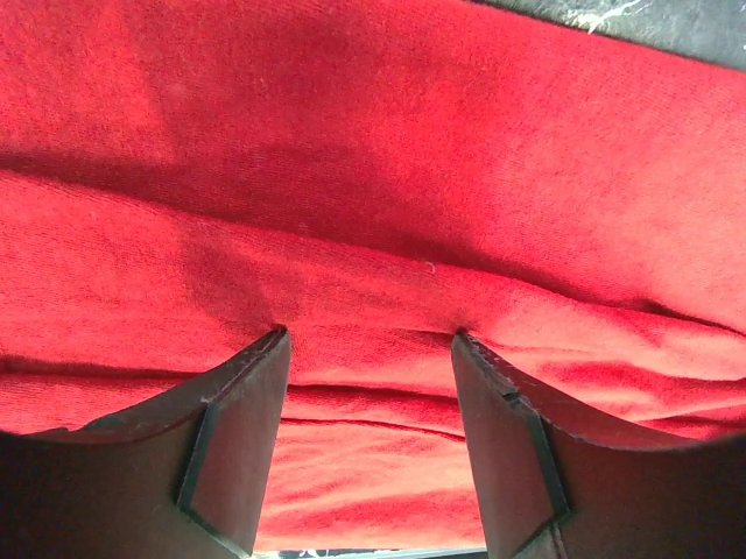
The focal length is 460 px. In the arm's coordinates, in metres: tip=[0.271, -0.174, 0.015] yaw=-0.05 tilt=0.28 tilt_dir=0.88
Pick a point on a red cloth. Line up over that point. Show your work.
Red cloth: pixel (371, 175)
Going straight down, the gripper lands at: (368, 340)
Gap right in the picture ≈ 0.001 m
Gap up in the picture ≈ 0.057 m
Picture right, in the arm's axes = (cos(yaw), sin(yaw)) = (cos(-0.05), sin(-0.05)) = (0.999, -0.050)
Picture up, in the arm's axes = (-sin(yaw), cos(yaw)) = (0.050, 0.999)
Move = gap right * picture right + gap up * picture up = 0.001 * (0.999, -0.050) + 0.057 * (0.050, 0.999) = (0.004, 0.057) m
Goal = tip + move = (0.271, -0.174) + (0.004, 0.057) = (0.275, -0.117) m
Length of the move = sqrt(0.004^2 + 0.057^2) = 0.057 m
Lined up to begin with (within 0.02 m)? 0.057 >= 0.02, so no
